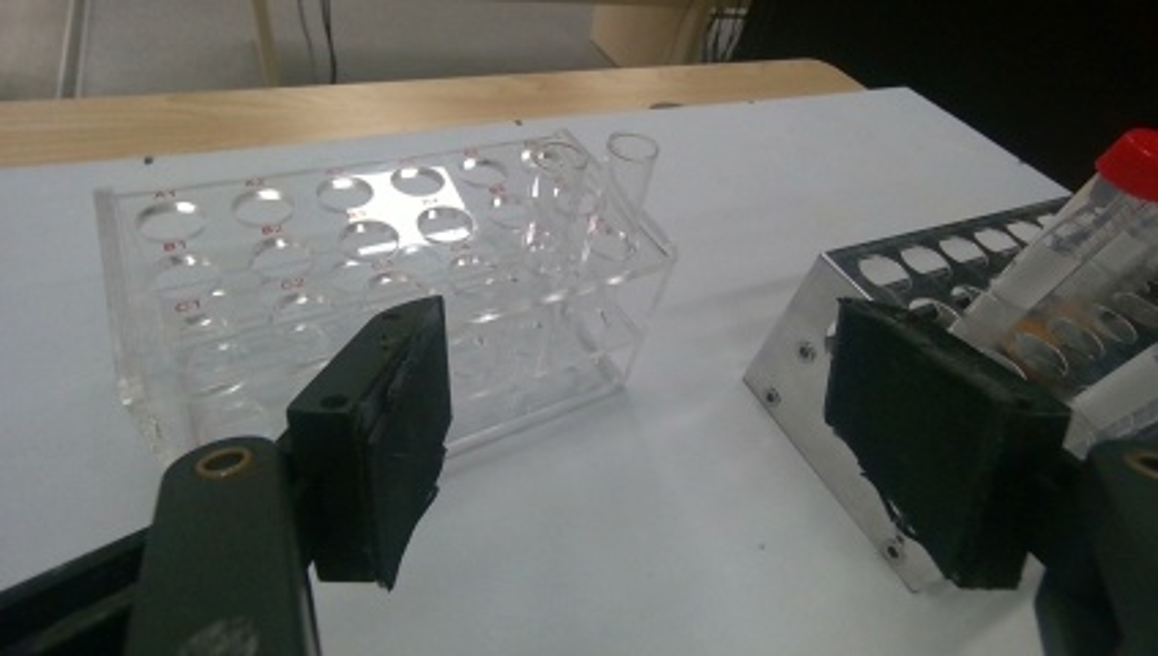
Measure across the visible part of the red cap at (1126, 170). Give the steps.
True size: about 1.7 cm
Opposite edges: (1126, 132), (1126, 192)
Apparent size = 192 - 132 = 60 px
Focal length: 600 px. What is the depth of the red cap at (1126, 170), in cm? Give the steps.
Depth = focal length * true size / apparent size = 600 * 1.7 / 60 = 17.0 cm
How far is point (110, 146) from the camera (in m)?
0.321
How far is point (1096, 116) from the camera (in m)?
0.860
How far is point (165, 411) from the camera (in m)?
0.133
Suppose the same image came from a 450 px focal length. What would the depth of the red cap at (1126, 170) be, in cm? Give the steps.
Depth = focal length * true size / apparent size = 450 * 1.7 / 60 = 12.8 cm
